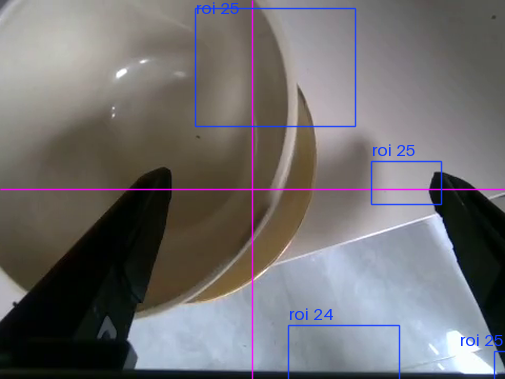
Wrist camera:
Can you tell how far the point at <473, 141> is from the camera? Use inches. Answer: 6.6
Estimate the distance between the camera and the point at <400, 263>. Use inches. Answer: 21.2
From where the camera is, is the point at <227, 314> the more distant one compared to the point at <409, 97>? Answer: Yes
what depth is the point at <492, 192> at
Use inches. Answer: 6.6
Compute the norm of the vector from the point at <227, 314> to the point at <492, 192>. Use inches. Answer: 20.5
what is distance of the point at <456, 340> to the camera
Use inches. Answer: 19.9
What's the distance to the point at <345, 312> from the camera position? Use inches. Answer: 21.9
